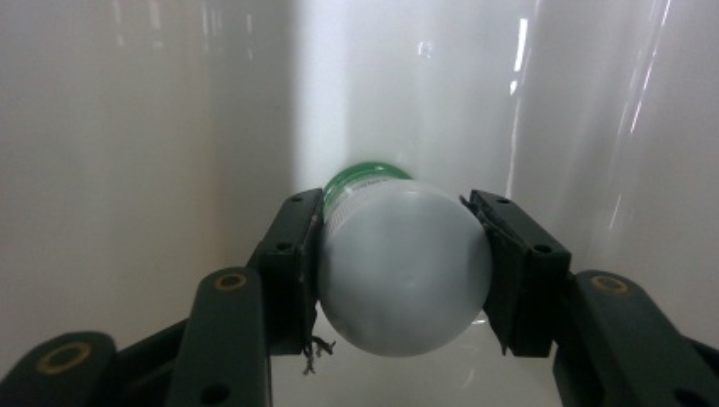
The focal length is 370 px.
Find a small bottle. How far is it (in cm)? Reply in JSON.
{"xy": [406, 275], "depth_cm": 8.3}
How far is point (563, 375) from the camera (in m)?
0.069
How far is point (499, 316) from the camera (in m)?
0.082
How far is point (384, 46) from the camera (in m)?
0.126
